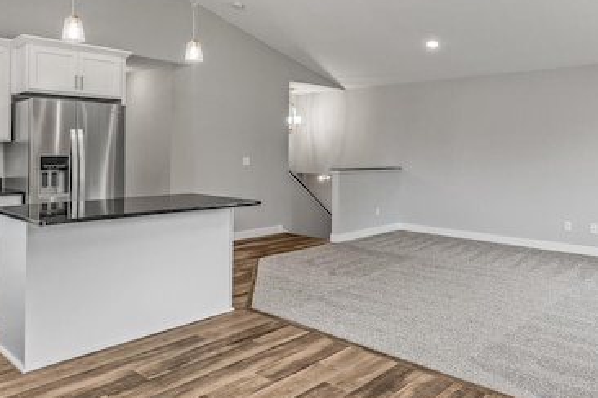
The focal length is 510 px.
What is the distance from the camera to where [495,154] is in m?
6.89

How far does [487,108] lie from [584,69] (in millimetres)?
1280

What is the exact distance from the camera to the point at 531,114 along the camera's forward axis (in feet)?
21.3

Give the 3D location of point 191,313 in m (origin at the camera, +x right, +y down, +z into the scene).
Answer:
(-0.77, 0.82, 3.84)

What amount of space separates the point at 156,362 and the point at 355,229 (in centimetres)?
441

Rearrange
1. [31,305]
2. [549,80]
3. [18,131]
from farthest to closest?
[549,80] → [18,131] → [31,305]

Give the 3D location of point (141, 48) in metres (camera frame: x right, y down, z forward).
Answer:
(-1.83, -1.76, 5.81)

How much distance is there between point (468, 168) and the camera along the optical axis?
7.17 meters

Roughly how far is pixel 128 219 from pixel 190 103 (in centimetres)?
335

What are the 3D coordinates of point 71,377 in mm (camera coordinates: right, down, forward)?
(-1255, 971, 2974)

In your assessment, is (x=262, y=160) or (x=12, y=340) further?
(x=262, y=160)

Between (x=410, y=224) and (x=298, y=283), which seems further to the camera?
(x=410, y=224)

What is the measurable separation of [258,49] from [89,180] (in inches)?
129

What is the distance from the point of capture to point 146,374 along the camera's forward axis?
9.91ft

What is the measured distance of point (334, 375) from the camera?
119 inches

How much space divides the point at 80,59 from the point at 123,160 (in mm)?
1069

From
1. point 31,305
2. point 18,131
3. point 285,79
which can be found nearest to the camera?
point 31,305

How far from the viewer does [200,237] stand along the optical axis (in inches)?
151

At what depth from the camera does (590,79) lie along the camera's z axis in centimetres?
597

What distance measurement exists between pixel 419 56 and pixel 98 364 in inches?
209

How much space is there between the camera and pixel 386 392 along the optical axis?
9.31ft

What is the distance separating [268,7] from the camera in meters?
6.05
